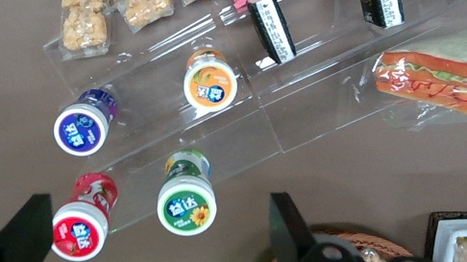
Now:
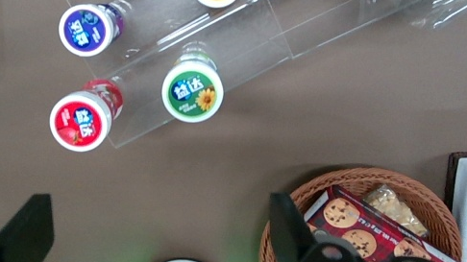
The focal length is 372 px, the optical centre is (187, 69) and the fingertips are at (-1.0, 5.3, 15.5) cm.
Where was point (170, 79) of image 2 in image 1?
[165, 197]
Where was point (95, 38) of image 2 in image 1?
[90, 140]
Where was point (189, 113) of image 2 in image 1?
[184, 228]
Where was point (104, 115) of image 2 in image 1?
[100, 228]
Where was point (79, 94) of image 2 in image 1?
[75, 208]
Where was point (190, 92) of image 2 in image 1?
[185, 210]
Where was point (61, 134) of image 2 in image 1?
[59, 246]
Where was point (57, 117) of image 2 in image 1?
[55, 230]
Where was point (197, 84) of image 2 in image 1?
[191, 203]
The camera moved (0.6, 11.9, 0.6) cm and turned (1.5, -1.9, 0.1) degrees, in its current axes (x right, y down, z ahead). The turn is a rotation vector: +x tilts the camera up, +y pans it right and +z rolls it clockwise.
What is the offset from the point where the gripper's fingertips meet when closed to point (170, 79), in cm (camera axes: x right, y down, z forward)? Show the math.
Same point in image 1: (165, 197)
Lens distortion: small
Without the rotation = (165, 197) rotated by (-1.5, 1.9, -0.1) degrees = (177, 208)
Parallax in y = 208 − 79 = 129 px
Pixels from centre = 208 − 69 = 139 px
Depth = (focal length × move down − pixels from centre × move ahead) / parallax = (372 × 11.9 − 139 × 0.6) / 129 = (4426.8 − 83.4) / 129 = 4343.4 / 129 = 33.7 cm
Right of the camera = (x − centre x) × depth / focal length = (170 − 187) × 33.7 / 372 = -1.5 cm
Down from the camera = (y − centre y) × depth / focal length = (79 − 69) × 33.7 / 372 = 0.9 cm
Offset = (right, down, depth) − fingertips = (-1.5, 0.9, 33.7) − (-1.0, 5.3, 15.5) = (-0.5, -4.4, 18.2) cm
Between the fingers? no
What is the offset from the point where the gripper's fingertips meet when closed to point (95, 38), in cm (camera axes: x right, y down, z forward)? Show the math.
Same point in image 1: (90, 140)
Lens distortion: small
Without the rotation = (90, 140) rotated by (-1.5, 1.9, -0.1) degrees = (103, 150)
Parallax in y = 150 − 38 = 112 px
Pixels from centre = 150 − 69 = 81 px
Depth = (focal length × move down − pixels from centre × move ahead) / parallax = (372 × 11.9 − 81 × 0.6) / 112 = (4426.8 − 48.6) / 112 = 4378.2 / 112 = 39.1 cm
Right of the camera = (x − centre x) × depth / focal length = (95 − 187) × 39.1 / 372 = -9.7 cm
Down from the camera = (y − centre y) × depth / focal length = (38 − 69) × 39.1 / 372 = -3.3 cm
Offset = (right, down, depth) − fingertips = (-9.7, -3.3, 39.1) − (-1.0, 5.3, 15.5) = (-8.7, -8.6, 23.6) cm
Between the fingers? no
